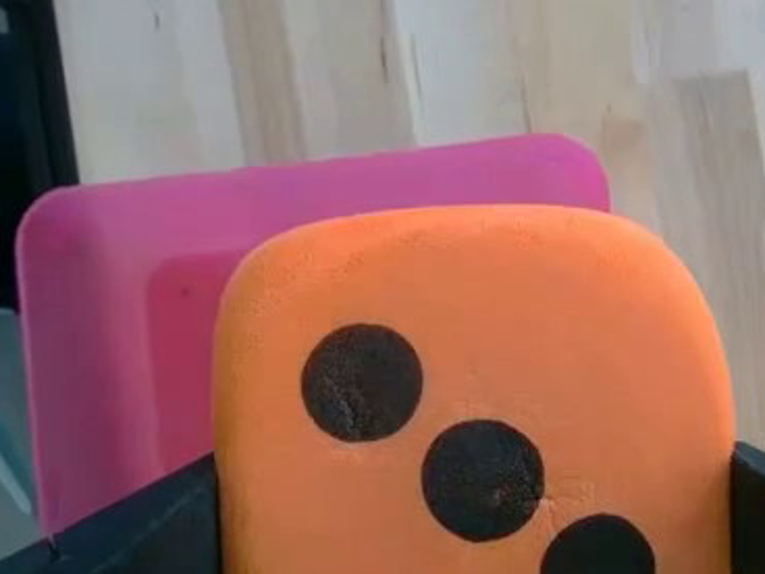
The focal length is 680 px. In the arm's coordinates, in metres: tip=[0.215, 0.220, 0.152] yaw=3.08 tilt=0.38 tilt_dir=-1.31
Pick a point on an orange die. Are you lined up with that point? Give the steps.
Orange die: pixel (477, 473)
Spot straight below the gripper: (492, 484)
Offset right in the image ≈ -0.001 m
Offset up in the image ≈ 0.005 m
Image right, in the arm's axes = (cos(yaw), sin(yaw)) = (cos(3.08), sin(3.08)) = (-0.998, 0.062)
Image up, in the arm's axes = (-sin(yaw), cos(yaw)) = (-0.062, -0.998)
Move = offset right * image right + offset up * image up = -0.001 * (-0.998, 0.062) + 0.005 * (-0.062, -0.998) = (0.001, -0.005) m
New position = tip + move = (0.215, 0.220) + (0.001, -0.005) = (0.216, 0.215) m
Length of the move = sqrt(0.001^2 + (-0.005)^2) = 0.005 m
Lined up (within 0.02 m)? 0.005 < 0.02, so yes
